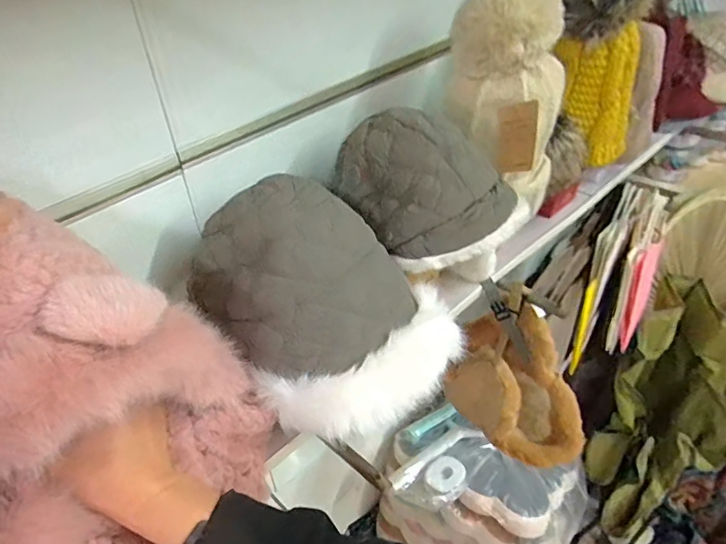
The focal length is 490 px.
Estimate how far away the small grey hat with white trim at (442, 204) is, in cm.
54.0
